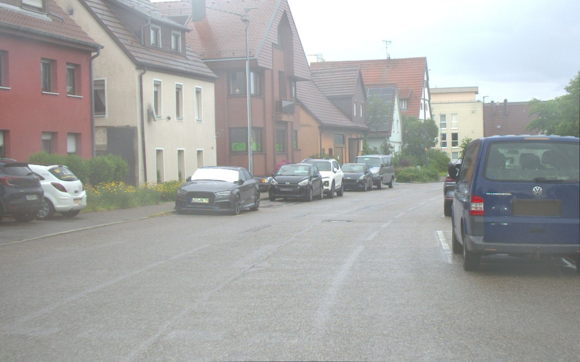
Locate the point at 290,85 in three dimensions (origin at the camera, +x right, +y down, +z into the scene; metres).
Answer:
(0.16, -5.35, 60.77)

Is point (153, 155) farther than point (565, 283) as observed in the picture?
Yes

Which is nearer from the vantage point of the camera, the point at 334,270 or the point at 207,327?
the point at 207,327

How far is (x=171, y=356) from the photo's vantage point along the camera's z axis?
27.2 ft

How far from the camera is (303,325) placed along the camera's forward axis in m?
9.82

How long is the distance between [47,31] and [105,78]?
25.8 feet

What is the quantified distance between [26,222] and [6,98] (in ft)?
21.4

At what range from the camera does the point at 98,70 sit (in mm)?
36351

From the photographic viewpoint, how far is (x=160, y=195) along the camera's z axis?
3442 centimetres

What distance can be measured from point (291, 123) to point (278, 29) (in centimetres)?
634

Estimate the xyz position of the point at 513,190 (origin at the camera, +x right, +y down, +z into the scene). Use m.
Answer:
(3.07, 0.18, 14.09)

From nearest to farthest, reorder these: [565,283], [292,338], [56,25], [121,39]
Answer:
[292,338] < [565,283] < [56,25] < [121,39]

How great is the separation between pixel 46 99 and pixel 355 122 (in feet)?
149

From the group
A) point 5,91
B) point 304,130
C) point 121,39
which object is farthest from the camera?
point 304,130

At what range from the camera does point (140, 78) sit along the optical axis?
132 ft

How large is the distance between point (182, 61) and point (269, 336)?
36.4 m

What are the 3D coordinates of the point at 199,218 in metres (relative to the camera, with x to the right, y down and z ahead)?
(-2.46, 1.14, 28.57)

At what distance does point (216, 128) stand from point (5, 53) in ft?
58.0

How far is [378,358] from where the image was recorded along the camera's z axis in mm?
8333

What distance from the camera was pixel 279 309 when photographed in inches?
436

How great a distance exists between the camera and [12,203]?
2378 centimetres

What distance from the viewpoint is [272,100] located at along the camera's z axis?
5646 cm

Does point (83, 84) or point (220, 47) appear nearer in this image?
point (83, 84)
